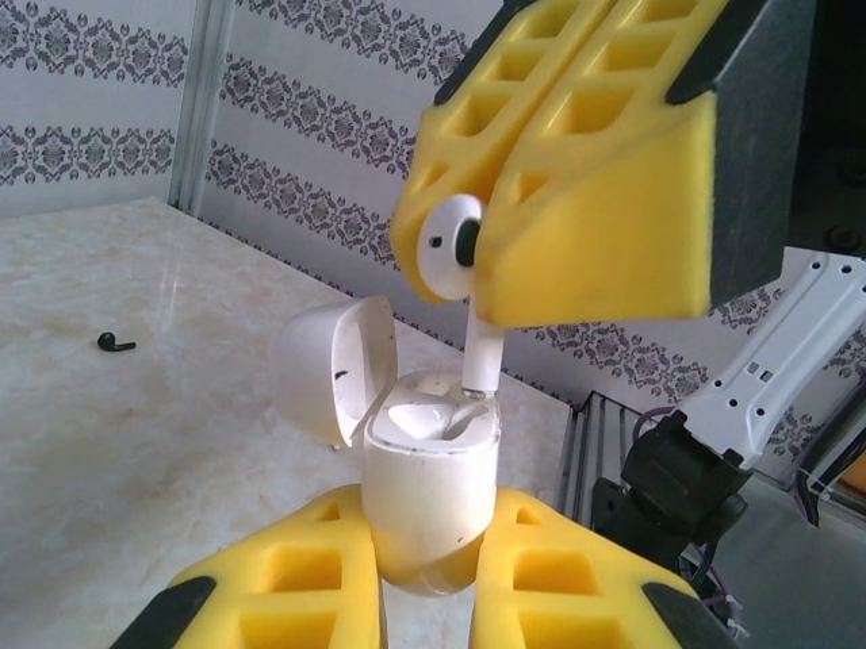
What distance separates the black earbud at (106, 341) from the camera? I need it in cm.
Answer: It's 48.7 cm away.
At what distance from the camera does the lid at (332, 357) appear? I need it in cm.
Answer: Its depth is about 7.5 cm.
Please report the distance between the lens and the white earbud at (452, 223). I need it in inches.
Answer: It's 3.1 in away.
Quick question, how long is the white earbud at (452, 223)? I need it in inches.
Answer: Maybe 0.6 in.
